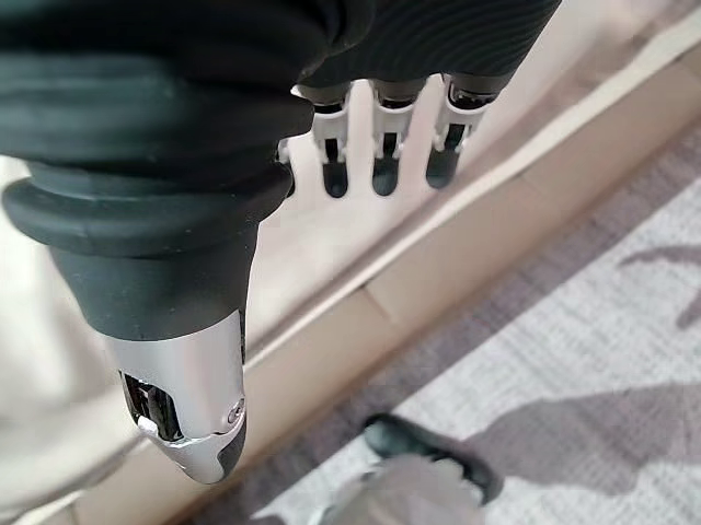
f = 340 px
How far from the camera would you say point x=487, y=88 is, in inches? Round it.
Maybe 5 in.
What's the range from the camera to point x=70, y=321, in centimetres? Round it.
27 cm.
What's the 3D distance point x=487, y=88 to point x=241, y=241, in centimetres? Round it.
Estimated: 10 cm.
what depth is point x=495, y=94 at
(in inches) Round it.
Its depth is about 5 in.
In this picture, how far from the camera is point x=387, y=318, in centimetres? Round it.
I'd say 37 cm.
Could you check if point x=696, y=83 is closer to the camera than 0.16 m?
No
